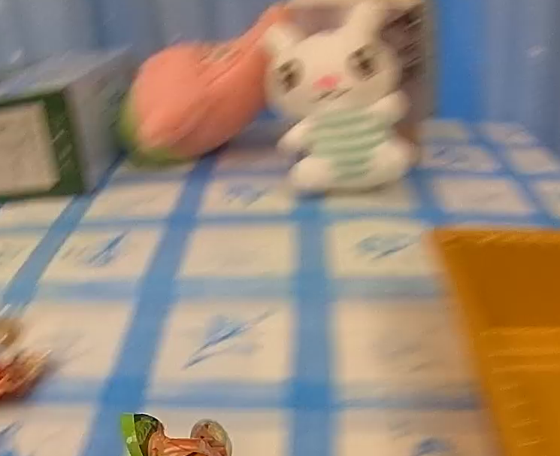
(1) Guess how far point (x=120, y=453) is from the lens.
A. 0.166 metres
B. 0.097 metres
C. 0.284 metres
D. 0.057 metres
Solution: C.
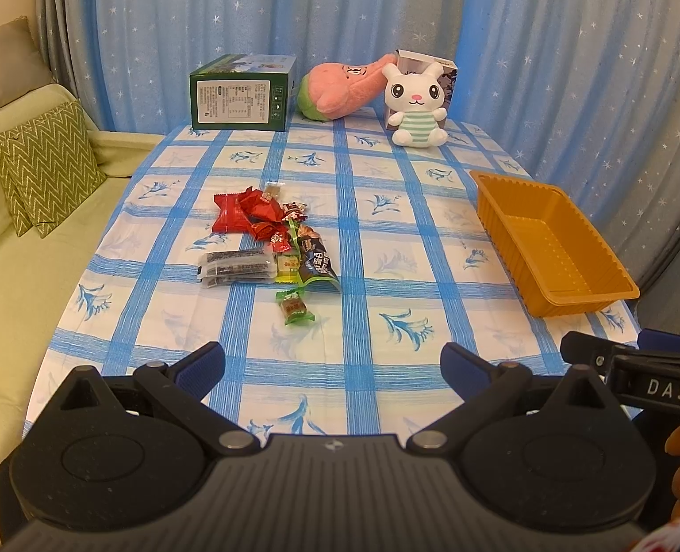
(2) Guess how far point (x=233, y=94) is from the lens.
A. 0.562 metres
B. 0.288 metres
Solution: A.
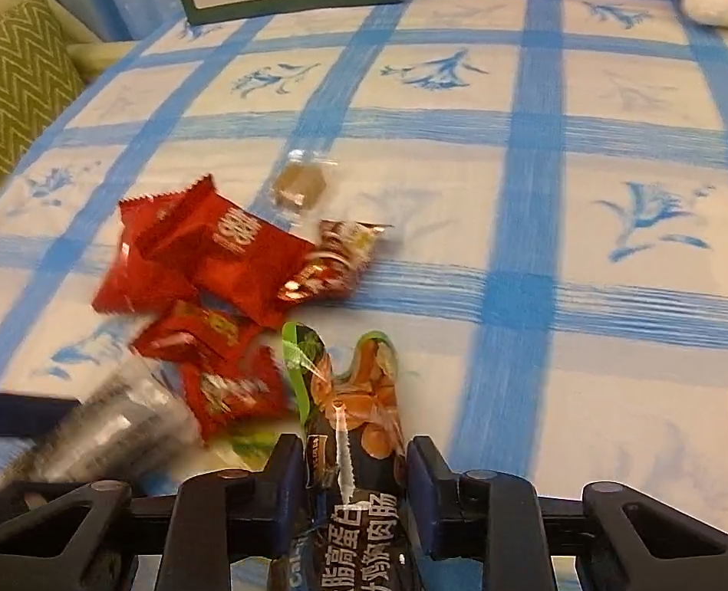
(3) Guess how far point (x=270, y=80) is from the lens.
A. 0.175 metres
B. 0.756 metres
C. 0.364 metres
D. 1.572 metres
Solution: C.
